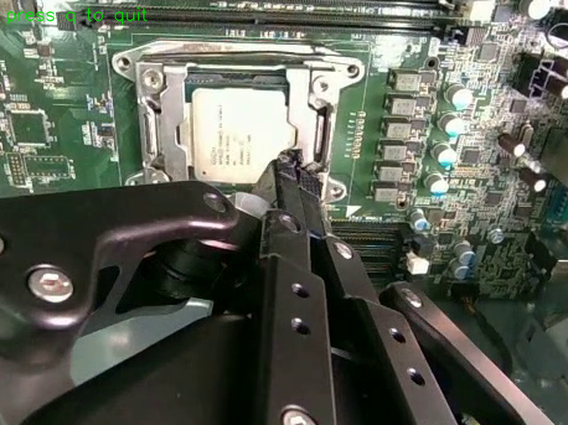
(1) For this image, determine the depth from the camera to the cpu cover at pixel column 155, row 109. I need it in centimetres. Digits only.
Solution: 20.5
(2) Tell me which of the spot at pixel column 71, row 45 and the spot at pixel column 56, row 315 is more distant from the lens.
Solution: spot at pixel column 71, row 45
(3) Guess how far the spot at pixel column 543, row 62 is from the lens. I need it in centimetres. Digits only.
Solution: 20.1
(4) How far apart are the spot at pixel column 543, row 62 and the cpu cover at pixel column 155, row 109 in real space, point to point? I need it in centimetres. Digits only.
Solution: 15.8
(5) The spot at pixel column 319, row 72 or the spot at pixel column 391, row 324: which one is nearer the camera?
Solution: spot at pixel column 391, row 324
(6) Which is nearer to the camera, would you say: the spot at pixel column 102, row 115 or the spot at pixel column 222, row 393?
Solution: spot at pixel column 222, row 393
